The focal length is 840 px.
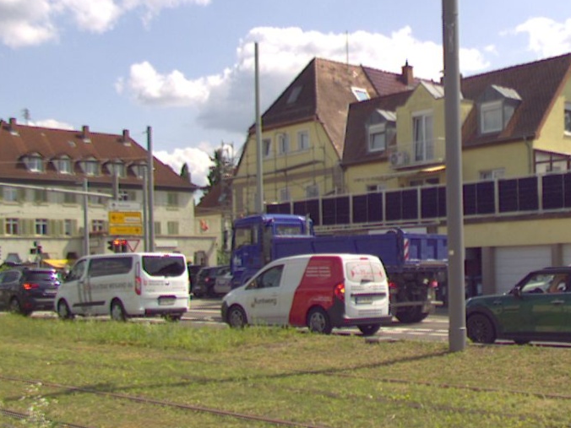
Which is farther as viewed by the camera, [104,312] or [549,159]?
[549,159]

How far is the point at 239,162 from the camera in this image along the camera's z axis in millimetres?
48994

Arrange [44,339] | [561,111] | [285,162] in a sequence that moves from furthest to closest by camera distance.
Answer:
[285,162], [561,111], [44,339]

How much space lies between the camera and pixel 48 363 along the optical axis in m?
16.4

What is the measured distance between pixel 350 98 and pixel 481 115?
501 inches

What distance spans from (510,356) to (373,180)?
91.8 ft

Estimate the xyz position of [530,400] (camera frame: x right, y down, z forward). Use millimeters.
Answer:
(2877, 2118, 9518)

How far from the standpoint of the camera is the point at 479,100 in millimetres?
38046

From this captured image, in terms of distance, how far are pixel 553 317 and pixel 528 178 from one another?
2073 centimetres

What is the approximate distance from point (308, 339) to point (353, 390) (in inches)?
232

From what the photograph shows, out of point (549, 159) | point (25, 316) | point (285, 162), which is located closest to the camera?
point (25, 316)

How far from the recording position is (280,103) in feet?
157

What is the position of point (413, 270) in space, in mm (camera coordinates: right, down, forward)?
(3406, 1445, 22078)

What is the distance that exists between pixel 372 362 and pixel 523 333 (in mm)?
2710

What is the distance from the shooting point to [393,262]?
865 inches

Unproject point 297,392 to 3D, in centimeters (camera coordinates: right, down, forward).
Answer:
(18, 226, 1094)

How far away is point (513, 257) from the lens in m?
28.3

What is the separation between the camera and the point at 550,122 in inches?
1352

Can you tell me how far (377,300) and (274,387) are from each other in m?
7.14

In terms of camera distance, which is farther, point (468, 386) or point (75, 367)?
point (75, 367)

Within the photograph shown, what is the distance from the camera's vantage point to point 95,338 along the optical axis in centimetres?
1942

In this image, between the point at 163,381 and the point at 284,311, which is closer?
the point at 163,381

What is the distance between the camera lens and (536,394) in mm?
9943
